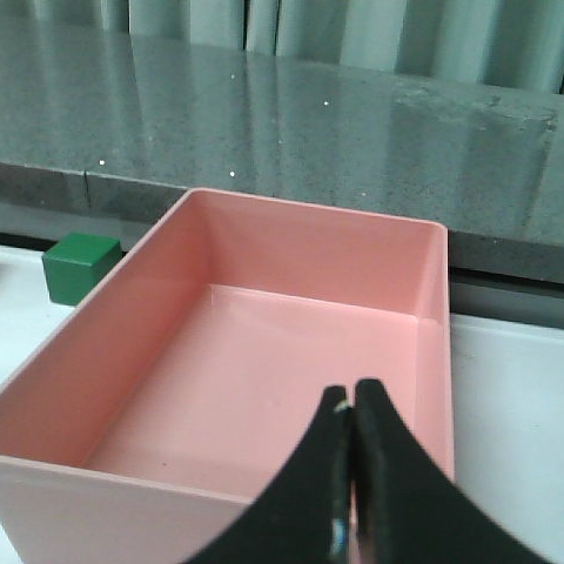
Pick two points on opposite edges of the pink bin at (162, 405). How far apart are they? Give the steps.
Actual span ~ 24.8 cm
Edge pixels: (7, 381), (449, 367)
Span in pixels = sqrt((449 - 7)**2 + (381 - 367)**2) = 442 px
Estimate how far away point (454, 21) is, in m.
1.08
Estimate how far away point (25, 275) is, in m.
0.57
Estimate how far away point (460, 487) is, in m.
0.40
